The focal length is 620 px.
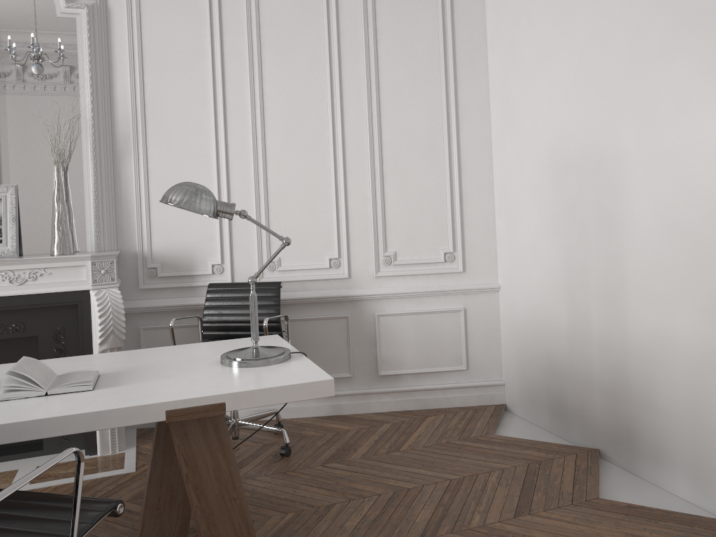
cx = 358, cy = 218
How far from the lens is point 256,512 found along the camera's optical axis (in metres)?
2.73

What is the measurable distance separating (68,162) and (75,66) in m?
0.60

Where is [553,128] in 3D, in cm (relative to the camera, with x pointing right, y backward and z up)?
(111, -350, 51)

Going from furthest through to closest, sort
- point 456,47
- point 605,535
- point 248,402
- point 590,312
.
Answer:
point 456,47 > point 590,312 > point 605,535 > point 248,402

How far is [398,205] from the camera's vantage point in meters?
4.07

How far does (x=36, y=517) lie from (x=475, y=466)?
2.14m

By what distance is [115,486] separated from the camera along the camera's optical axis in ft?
10.1

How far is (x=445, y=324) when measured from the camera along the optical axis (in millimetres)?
4087

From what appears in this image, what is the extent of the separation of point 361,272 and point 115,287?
1507mm

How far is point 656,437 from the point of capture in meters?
2.89

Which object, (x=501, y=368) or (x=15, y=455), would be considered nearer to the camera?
(x=15, y=455)

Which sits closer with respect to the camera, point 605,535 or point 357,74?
point 605,535

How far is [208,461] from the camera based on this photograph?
2.00 metres

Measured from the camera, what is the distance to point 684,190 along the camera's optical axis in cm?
267

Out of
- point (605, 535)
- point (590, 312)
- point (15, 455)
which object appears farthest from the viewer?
point (15, 455)

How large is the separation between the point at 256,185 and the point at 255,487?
6.00 ft

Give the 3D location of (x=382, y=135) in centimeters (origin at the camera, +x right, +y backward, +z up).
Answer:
(16, -407, 55)

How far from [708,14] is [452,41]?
1785mm

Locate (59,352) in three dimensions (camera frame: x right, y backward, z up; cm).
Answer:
(-172, -357, -77)

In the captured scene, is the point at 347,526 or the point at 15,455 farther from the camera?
the point at 15,455

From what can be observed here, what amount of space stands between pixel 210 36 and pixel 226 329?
1870 millimetres

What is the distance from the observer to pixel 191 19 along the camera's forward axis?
157 inches

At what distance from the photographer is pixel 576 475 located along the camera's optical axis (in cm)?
295
